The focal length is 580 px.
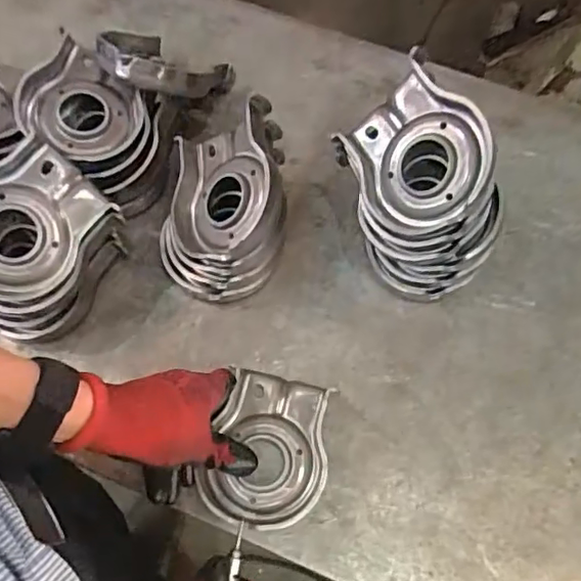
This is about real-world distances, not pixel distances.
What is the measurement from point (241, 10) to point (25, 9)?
251mm

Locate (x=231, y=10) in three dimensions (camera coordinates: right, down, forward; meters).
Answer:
(-0.066, -0.310, 0.701)

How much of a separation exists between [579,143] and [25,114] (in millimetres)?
511

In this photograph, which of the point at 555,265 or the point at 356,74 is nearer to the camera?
the point at 555,265

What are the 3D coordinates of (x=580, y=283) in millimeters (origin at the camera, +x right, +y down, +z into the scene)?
(265, -4, 531)

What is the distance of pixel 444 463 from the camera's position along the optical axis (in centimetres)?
46.2

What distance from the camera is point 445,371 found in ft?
1.62

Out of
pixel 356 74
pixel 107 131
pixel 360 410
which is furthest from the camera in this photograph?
pixel 356 74

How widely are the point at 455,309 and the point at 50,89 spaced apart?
1.338ft

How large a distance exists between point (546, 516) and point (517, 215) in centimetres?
27.9

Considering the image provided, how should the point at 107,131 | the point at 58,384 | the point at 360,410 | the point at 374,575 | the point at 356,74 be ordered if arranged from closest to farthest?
the point at 58,384
the point at 374,575
the point at 360,410
the point at 107,131
the point at 356,74

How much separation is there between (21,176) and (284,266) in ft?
0.75

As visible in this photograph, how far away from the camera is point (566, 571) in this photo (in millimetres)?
425

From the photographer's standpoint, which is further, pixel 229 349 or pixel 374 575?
pixel 229 349

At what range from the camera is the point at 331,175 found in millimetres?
588

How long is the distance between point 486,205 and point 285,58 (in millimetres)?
307

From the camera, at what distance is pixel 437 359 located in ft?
1.63

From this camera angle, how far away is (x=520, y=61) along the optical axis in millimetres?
1223

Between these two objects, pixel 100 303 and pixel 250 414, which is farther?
pixel 100 303

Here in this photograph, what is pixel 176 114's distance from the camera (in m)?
0.58

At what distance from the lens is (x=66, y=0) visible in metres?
0.71

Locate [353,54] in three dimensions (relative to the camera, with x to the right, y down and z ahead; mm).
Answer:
(66, -241, 642)

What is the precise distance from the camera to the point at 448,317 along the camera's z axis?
0.52 meters
